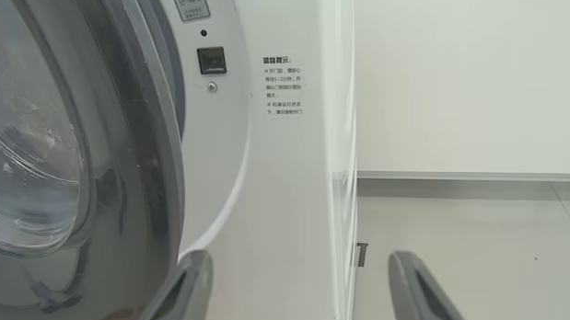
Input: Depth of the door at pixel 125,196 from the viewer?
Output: Roughly 10.6 inches.
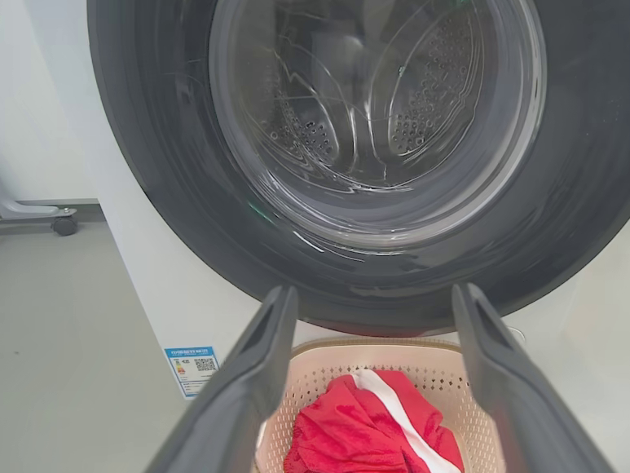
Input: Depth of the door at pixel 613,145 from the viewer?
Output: Roughly 11.0 inches.
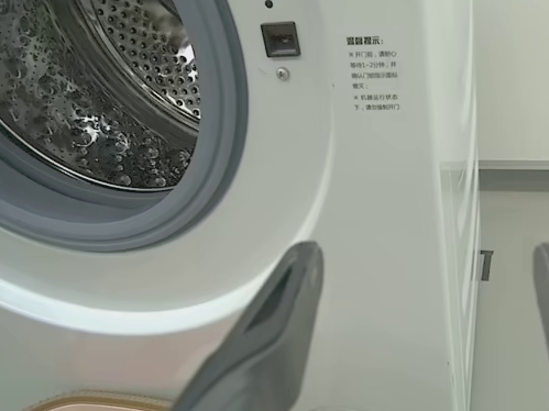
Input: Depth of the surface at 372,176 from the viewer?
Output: Roughly 13.6 inches.
